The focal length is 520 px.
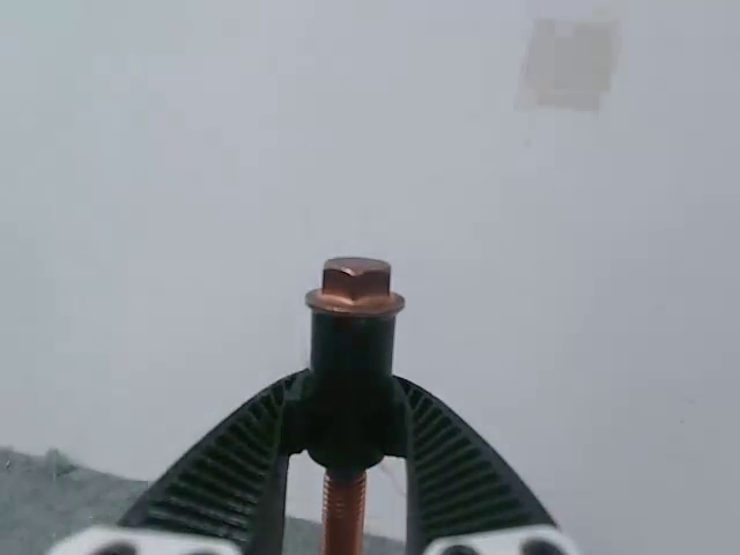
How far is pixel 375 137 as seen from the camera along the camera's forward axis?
0.40 metres

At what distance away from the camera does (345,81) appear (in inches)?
15.97

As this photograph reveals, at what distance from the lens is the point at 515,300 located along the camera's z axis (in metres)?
0.39

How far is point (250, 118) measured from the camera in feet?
1.39

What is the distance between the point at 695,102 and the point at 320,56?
27.2cm

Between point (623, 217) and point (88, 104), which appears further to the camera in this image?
point (88, 104)

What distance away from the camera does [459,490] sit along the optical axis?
8.6 cm

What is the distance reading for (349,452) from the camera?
11.5cm

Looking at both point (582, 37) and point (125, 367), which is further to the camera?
point (125, 367)

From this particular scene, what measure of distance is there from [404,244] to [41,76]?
36.0cm

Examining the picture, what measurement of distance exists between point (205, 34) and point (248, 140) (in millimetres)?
94

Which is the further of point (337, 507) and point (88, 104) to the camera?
point (88, 104)

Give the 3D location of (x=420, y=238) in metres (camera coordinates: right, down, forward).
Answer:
(0.029, -0.030, 0.399)

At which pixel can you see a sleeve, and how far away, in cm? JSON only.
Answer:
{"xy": [350, 348], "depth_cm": 10.9}

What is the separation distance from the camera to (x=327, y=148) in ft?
1.35

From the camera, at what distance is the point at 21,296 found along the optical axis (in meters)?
0.48

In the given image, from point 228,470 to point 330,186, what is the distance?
1.117 feet

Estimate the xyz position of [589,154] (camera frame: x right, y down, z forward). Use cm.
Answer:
(14.7, -8.8, 37.1)
